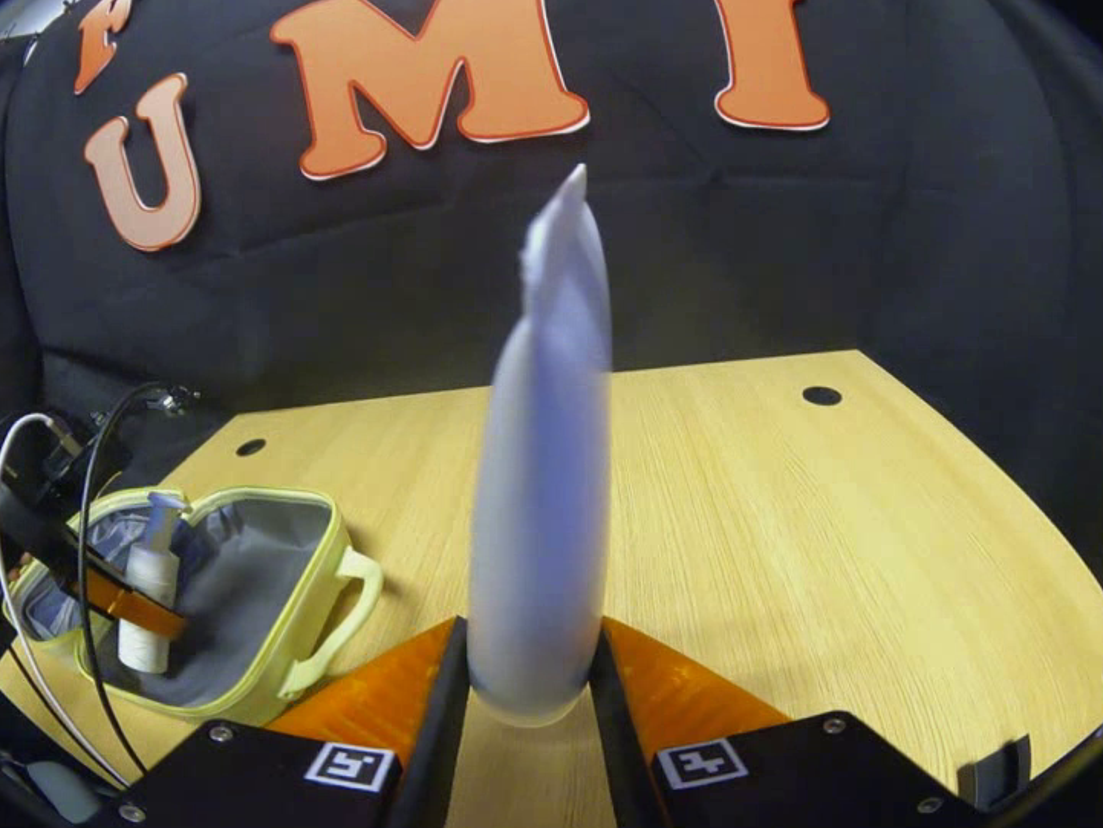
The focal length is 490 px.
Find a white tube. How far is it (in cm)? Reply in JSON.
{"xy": [545, 453], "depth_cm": 10.0}
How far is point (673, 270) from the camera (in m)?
0.60
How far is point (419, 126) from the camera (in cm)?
48.3
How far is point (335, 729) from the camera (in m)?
0.08
